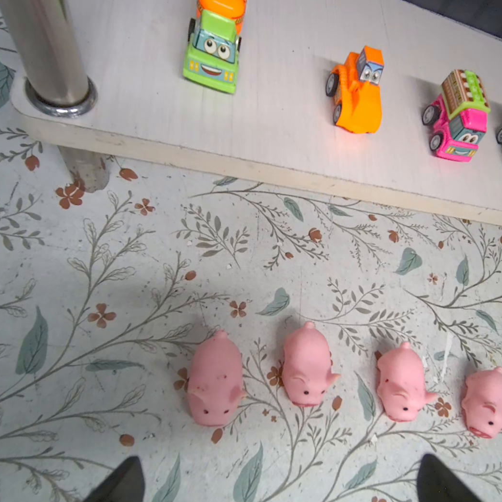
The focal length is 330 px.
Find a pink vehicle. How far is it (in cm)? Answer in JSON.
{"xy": [454, 117], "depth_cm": 22.2}
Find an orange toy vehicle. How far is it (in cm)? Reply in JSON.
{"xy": [352, 85], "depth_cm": 20.2}
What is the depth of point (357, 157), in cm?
21.3
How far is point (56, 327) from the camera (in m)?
0.19
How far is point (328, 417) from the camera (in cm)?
22.0
